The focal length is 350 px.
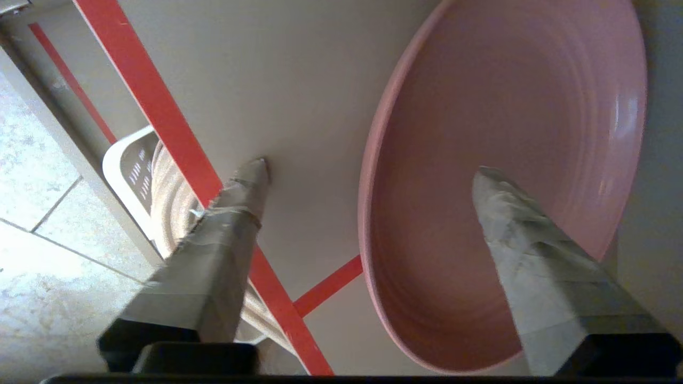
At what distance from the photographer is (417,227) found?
0.16m

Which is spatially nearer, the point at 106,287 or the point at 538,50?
the point at 538,50

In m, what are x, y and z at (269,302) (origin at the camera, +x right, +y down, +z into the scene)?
(-0.030, 0.045, 0.146)

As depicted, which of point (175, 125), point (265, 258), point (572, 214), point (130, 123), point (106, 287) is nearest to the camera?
point (175, 125)

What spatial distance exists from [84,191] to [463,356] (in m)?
0.56

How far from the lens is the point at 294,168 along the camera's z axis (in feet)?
0.43

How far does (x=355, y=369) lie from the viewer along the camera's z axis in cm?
18.0

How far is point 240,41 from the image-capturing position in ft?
0.36

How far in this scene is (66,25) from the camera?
40.5 cm

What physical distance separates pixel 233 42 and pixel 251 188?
0.05 meters

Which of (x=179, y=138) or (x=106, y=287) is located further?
(x=106, y=287)

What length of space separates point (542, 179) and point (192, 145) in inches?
7.40

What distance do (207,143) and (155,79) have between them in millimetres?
24

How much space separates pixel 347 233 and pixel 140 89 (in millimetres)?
93

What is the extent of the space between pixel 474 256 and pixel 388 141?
9.0 cm

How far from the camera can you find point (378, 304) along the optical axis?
0.437 feet

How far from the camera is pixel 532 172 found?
0.20m

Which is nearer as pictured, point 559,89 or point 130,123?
point 559,89

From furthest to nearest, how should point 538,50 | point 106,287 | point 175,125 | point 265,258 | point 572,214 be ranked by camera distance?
point 106,287, point 572,214, point 538,50, point 265,258, point 175,125

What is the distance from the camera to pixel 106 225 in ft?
1.74

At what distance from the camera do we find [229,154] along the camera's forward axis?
0.12m

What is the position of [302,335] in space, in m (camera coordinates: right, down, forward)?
(-0.018, 0.063, 0.158)

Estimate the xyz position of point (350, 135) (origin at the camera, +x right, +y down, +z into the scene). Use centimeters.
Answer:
(0.4, -2.4, 13.7)
